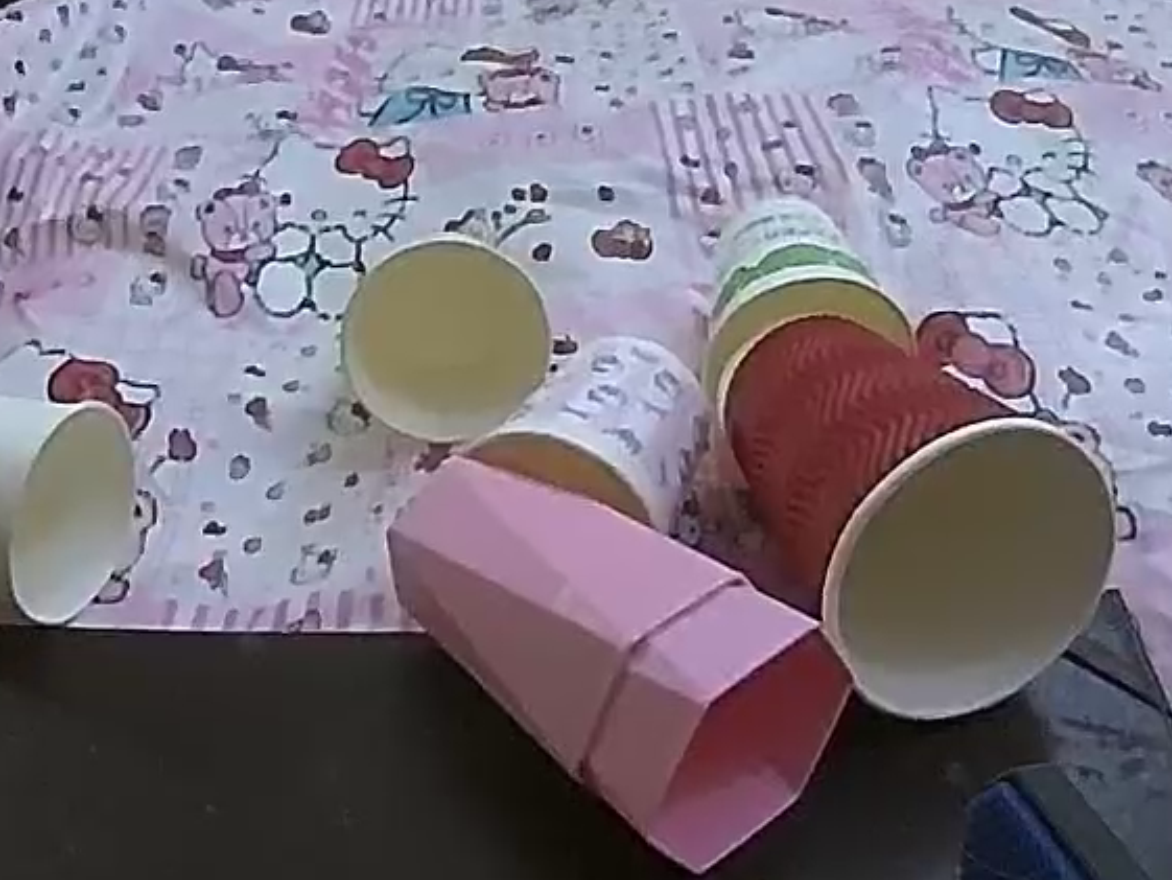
### Keeping the red ribbed paper cup located at (901, 488) where it is, which way must the pink faceted paper cup located at (617, 676) be moved to reach it, right or left?
right

### The red ribbed paper cup located at (901, 488) is the target. Which way does the small patterned cup located at (590, 425) have to move in the image to reach it, right or left?
right

### Would the robot find the pink faceted paper cup located at (617, 676) too wide for its fingers, which open to 4cm? Return a boolean.
true

### Relative to the small patterned cup located at (590, 425), where is the green-striped cup located at (786, 270) along the camera's left/right, up/down and forward/back axes?
right by 7.4cm, up by 5.1cm, forward by 5.7cm

